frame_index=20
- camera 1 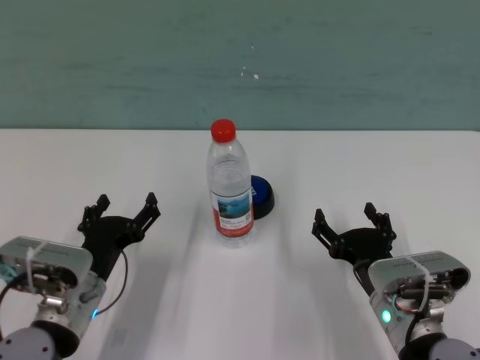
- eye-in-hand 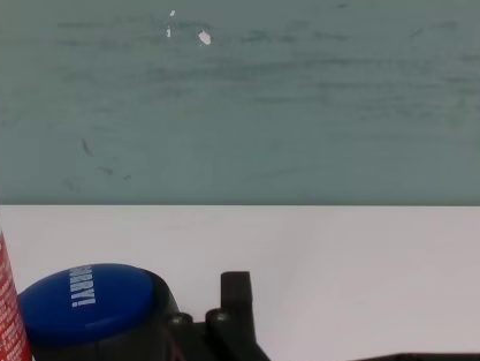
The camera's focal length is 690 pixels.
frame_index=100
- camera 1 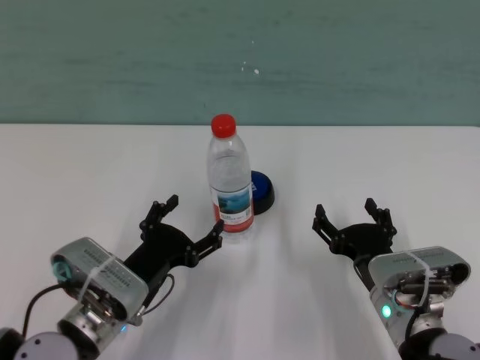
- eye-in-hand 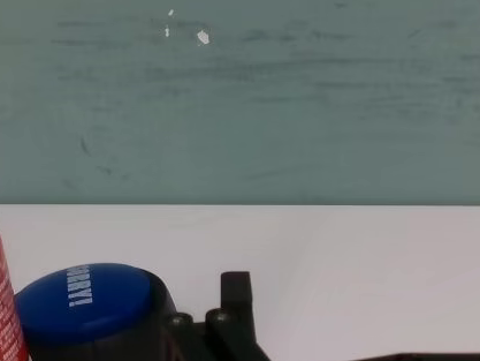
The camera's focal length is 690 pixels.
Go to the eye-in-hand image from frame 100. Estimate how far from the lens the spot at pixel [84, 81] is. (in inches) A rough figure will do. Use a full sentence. The z-distance from the camera to the spot at pixel [84, 81] is 20 inches.
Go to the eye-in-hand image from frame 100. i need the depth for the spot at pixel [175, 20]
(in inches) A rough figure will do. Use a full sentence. From the lens, the spot at pixel [175, 20] is about 19 inches away.
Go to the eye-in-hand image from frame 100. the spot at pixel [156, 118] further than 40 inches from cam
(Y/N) N
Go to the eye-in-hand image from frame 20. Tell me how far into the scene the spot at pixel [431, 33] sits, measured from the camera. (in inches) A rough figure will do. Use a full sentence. The spot at pixel [431, 33] appears at a camera distance of 18 inches.
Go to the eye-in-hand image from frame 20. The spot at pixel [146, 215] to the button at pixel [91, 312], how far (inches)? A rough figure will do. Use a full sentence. A straight line from the spot at pixel [146, 215] to the button at pixel [91, 312] would be 8 inches long.
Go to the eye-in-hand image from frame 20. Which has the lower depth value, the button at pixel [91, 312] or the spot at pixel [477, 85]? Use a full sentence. Of the button at pixel [91, 312] and the spot at pixel [477, 85], the camera is closer to the button at pixel [91, 312].
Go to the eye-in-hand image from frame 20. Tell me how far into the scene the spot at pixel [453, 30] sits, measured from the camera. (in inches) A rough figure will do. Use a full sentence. The spot at pixel [453, 30] is at a depth of 17 inches.
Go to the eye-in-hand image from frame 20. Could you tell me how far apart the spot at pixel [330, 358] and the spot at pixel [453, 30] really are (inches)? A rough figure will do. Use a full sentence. A straight line from the spot at pixel [330, 358] to the spot at pixel [453, 30] would be 9 inches long.
